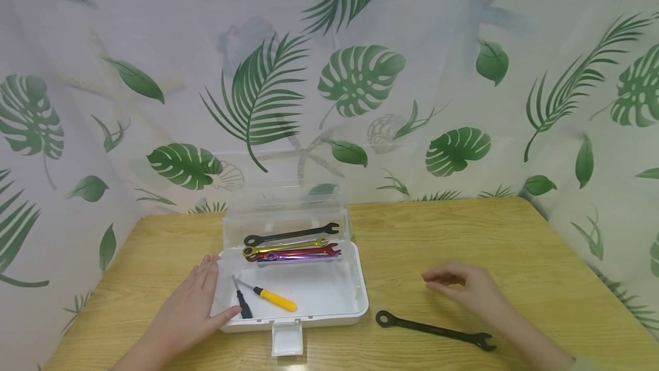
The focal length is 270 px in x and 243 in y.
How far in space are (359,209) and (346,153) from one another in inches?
7.33

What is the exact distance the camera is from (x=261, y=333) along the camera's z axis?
46.5 centimetres

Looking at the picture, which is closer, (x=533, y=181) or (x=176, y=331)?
(x=176, y=331)

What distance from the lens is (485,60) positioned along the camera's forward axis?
444 mm

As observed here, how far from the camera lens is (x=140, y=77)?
430mm

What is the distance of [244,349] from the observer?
447 mm

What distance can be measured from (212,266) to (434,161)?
513 mm

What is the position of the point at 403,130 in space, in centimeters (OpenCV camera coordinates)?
(16.6, -12.0, 53.1)

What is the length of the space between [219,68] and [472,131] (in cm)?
49.9

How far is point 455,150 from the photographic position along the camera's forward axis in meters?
0.580

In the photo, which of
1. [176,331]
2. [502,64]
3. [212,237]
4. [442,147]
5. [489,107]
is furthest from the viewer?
[212,237]

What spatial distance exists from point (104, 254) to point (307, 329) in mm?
459

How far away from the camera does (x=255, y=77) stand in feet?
1.452

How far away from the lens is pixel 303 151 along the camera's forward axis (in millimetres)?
564

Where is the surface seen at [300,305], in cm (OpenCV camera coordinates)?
(-3.7, 24.4, 48.8)

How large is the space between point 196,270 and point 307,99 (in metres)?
0.397

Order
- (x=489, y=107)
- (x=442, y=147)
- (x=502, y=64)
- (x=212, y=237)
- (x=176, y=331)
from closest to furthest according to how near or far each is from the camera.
1. (x=176, y=331)
2. (x=502, y=64)
3. (x=489, y=107)
4. (x=442, y=147)
5. (x=212, y=237)

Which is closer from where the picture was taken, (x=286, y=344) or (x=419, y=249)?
(x=286, y=344)

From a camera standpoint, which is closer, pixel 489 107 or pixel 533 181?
pixel 489 107

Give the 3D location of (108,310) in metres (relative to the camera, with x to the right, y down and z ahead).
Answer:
(-0.405, 0.264, 0.508)

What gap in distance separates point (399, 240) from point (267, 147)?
369 mm

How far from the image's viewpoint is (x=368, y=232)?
61.8 centimetres

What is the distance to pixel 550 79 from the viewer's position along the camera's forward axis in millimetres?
461
